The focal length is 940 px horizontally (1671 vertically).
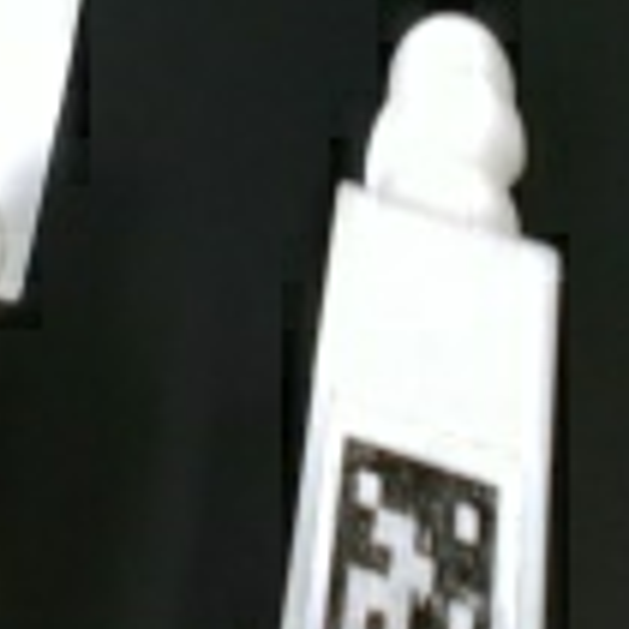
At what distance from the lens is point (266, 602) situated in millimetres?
143

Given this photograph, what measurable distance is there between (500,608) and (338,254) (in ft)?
0.11

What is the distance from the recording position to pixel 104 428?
0.15 metres

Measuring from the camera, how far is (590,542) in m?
0.15

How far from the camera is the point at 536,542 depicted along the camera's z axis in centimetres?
11.5

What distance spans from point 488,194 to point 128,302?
60 millimetres

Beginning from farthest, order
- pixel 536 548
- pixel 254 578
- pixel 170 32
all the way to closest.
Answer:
pixel 170 32
pixel 254 578
pixel 536 548

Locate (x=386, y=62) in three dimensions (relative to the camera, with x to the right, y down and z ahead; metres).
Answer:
(0.013, -0.026, 0.175)

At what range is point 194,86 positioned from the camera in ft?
0.56

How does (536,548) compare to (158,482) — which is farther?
(158,482)

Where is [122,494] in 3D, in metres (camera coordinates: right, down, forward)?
(-0.030, 0.016, 0.147)

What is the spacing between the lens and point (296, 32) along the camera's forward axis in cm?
17.7

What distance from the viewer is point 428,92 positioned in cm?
14.1

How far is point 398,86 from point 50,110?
64 mm

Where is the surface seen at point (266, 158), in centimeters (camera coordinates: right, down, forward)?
(-0.8, -1.5, 16.8)

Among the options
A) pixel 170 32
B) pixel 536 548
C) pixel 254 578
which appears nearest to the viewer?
pixel 536 548

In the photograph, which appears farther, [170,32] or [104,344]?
[170,32]

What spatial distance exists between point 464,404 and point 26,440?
0.07m

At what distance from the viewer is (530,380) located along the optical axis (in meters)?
0.12

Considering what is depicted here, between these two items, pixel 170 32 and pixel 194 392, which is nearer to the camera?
pixel 194 392

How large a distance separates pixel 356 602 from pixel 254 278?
2.20 inches

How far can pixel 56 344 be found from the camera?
154 mm
